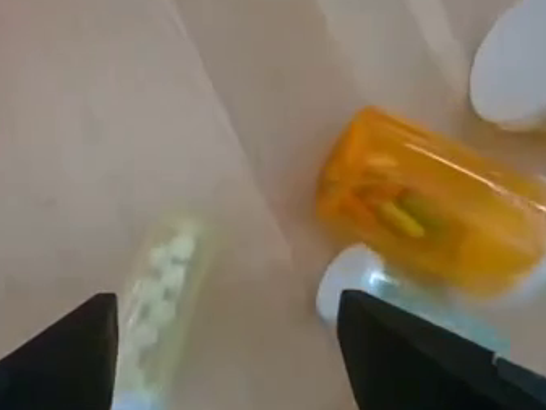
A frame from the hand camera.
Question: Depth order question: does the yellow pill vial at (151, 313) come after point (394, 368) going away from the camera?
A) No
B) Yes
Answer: B

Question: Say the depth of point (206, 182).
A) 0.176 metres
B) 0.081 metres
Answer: A

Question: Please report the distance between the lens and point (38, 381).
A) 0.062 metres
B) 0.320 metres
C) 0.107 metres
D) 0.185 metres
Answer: A

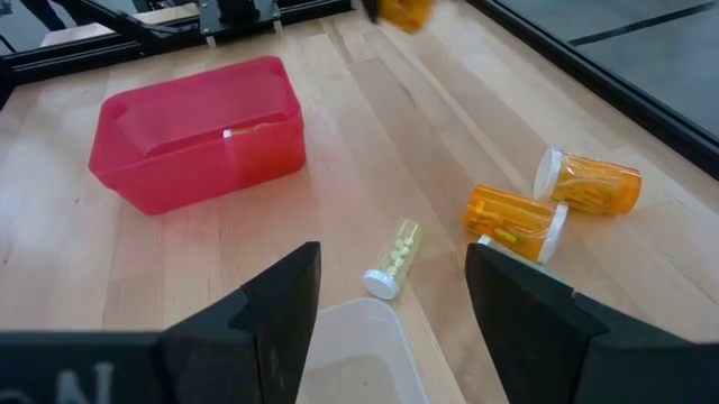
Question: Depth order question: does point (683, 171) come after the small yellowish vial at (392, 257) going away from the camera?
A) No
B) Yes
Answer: B

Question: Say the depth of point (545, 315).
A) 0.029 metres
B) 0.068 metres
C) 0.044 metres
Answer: B

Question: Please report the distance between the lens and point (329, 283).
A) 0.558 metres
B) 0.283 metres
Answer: B

